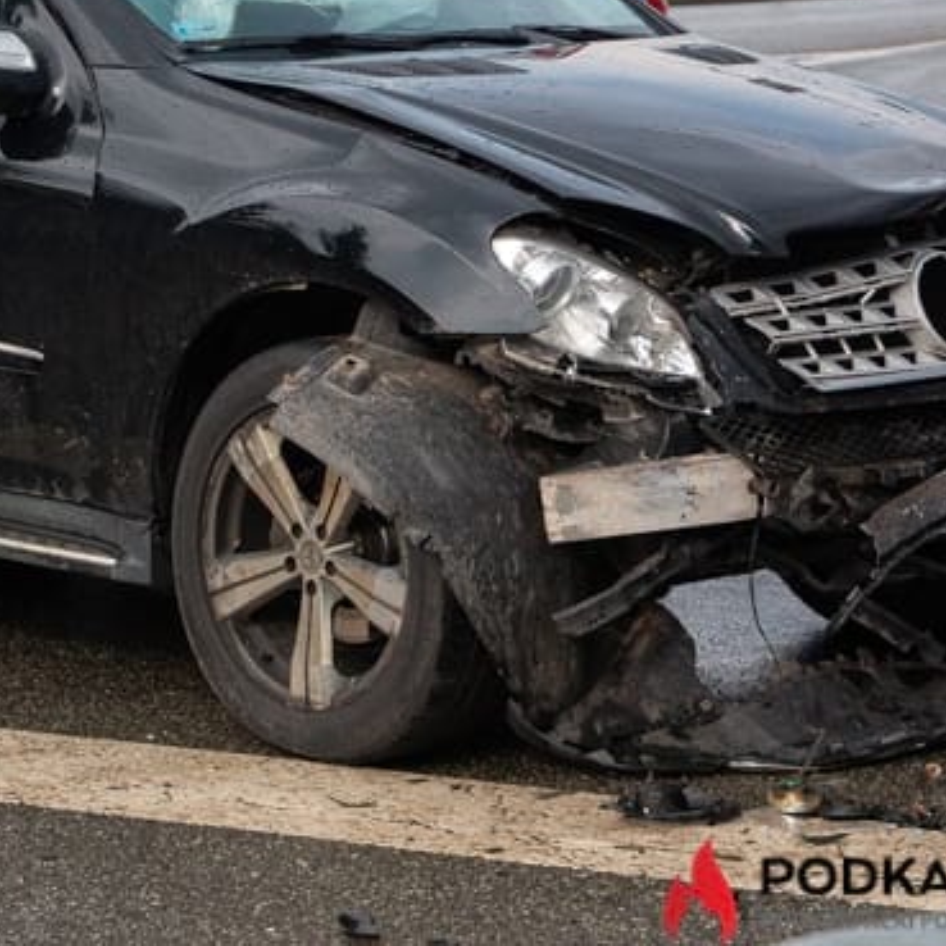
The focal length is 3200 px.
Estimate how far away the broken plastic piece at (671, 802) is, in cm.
496.1
